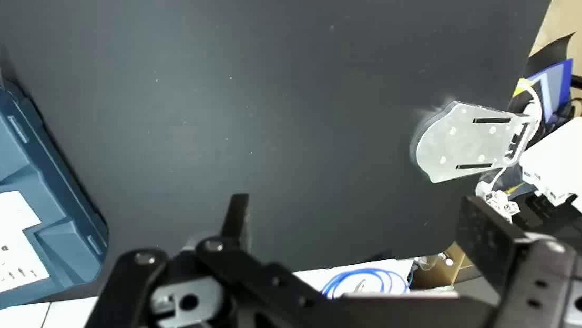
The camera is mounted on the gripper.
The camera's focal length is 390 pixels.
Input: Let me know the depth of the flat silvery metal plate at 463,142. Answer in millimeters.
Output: About 869 mm.
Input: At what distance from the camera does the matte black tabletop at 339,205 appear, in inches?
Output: 34.6 in or so.
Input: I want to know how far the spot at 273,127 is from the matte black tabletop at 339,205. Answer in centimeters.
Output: approx 26.5 cm
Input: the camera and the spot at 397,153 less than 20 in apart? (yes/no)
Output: No
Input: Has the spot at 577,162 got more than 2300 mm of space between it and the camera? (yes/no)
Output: No
